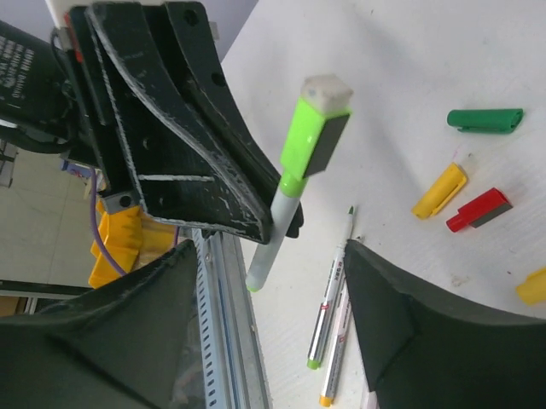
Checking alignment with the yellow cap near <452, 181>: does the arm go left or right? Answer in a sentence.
To grasp the yellow cap near <452, 181>, the jaws have to slide right.
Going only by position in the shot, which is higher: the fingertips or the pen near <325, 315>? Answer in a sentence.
The fingertips are higher in the shot.
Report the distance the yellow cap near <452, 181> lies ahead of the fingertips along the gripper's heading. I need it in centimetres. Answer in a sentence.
Counting only the direction the gripper points, the yellow cap near <452, 181> is ahead of the jaw tips by 6.5 centimeters.
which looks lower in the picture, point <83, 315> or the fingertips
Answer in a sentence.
In the picture, point <83, 315> appears lower than the fingertips.
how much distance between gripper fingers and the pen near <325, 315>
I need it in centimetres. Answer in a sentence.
The gap from the gripper tips to the pen near <325, 315> is around 14.6 centimeters.
